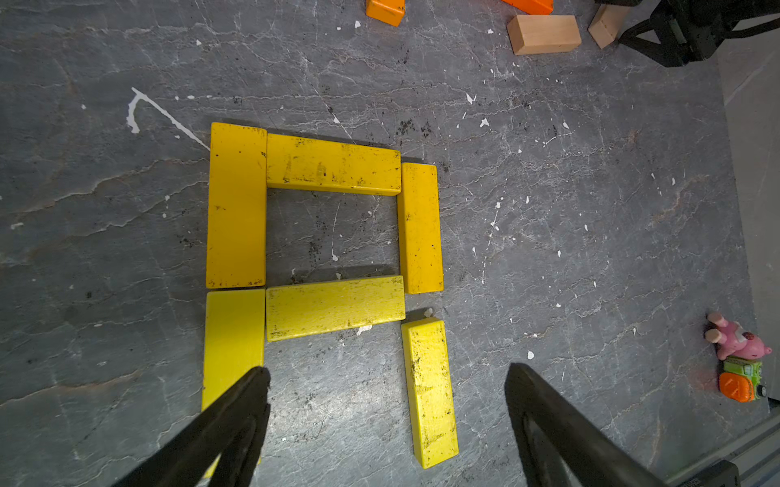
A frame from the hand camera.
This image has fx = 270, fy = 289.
[request] For alignment with the yellow building block seen at x=313, y=164, would you move the gripper left or right?
[reply] left
[request] Compute the lateral displacement of the crosswise yellow block seen at x=429, y=386 from the center of the fingertips.
[reply] right 2.9 cm
[request] how much further does the gripper need to advance to be level with the yellow building block seen at x=313, y=164
[reply] 11.4 cm
[request] In this picture, how far from the camera is the crosswise yellow block seen at x=429, y=386?
[reply] 19.2 cm
[request] wrist view, how much up or down to line the jaws with the yellow building block seen at x=313, y=164?
[reply] up 4.5 cm
